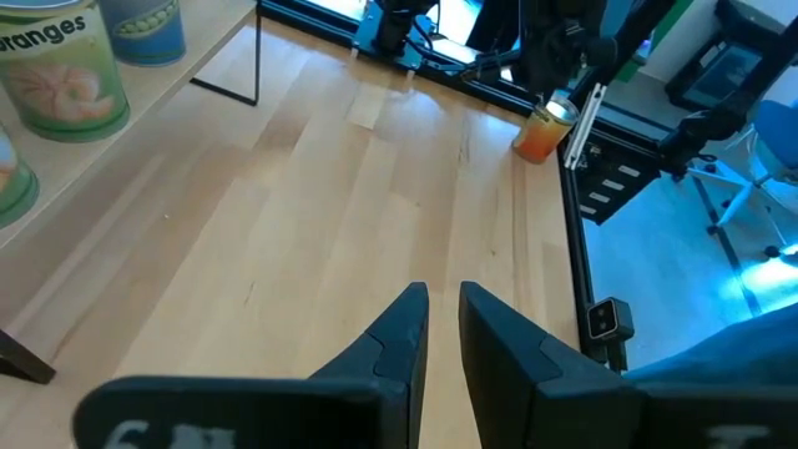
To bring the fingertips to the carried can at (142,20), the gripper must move 22.2cm left, 10.4cm up and 26.5cm forward.
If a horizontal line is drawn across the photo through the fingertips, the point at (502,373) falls below it.
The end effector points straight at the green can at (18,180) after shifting 24.2cm left and 0.1cm up.
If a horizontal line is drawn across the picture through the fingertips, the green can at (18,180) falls above it.
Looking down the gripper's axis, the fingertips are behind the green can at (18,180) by 13.8cm.
